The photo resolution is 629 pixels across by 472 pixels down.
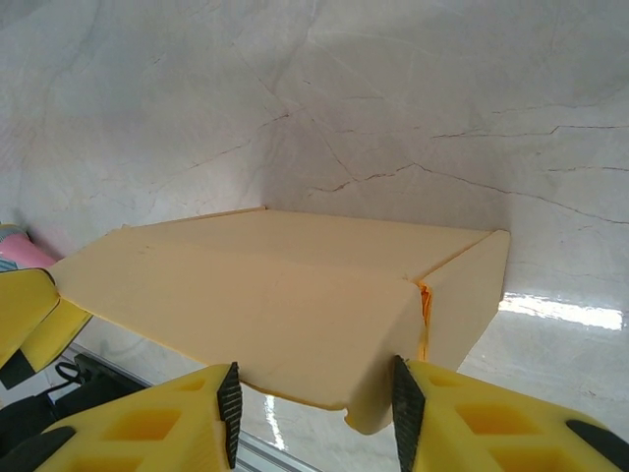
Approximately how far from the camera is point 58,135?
41.1 cm

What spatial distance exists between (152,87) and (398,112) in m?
0.201

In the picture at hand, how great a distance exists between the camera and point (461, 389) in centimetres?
7.3

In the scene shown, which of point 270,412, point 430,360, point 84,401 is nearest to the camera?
point 430,360

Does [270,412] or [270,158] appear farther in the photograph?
[270,412]

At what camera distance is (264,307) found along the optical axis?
0.384 feet

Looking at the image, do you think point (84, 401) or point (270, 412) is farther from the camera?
point (84, 401)

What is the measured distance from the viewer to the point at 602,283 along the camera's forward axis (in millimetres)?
160

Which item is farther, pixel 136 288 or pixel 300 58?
pixel 300 58

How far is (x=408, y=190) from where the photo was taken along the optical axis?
19.9 centimetres

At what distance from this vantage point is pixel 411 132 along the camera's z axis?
18.8 cm

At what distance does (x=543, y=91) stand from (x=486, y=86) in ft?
0.071

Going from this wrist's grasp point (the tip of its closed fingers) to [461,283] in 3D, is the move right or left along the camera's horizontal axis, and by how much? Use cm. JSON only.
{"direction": "right", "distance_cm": 5.1}

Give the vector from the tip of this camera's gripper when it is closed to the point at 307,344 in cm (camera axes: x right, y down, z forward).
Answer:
(-0.2, -0.7, 0.7)

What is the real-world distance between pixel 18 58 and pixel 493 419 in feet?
1.765

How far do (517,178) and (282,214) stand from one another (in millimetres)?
129

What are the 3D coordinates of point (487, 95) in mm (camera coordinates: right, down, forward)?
(76, -61, 164)

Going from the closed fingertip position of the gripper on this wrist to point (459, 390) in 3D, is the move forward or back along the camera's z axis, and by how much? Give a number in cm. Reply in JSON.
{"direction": "back", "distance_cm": 2.0}

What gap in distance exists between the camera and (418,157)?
0.624ft

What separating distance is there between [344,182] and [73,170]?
1.119ft

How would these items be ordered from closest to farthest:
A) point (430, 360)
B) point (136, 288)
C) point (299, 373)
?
point (299, 373)
point (430, 360)
point (136, 288)

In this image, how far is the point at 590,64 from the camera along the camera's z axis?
0.142 metres

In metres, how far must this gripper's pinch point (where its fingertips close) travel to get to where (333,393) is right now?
0.007

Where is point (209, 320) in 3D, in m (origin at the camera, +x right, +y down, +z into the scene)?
(-0.031, 0.025, 0.118)

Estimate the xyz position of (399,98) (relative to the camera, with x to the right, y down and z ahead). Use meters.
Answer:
(0.043, -0.067, 0.187)

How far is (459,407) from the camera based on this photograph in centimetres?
6.8

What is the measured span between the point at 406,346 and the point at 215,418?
5.6 centimetres
